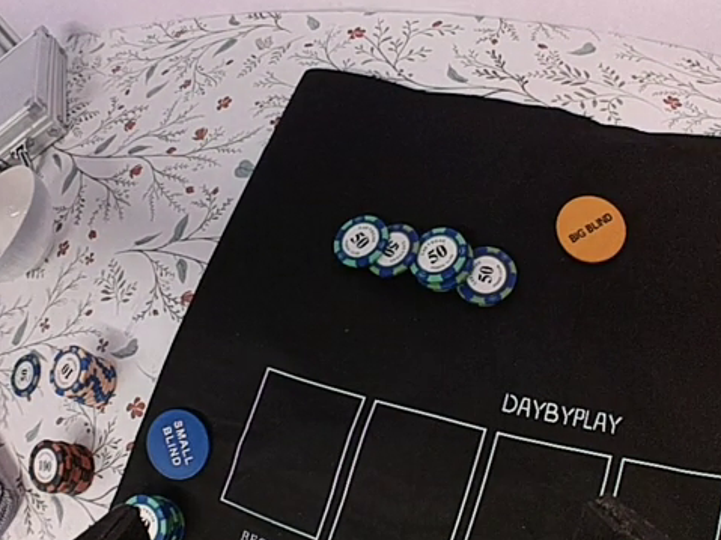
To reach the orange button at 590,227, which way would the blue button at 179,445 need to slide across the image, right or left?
Right.

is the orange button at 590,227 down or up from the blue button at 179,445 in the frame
Up.

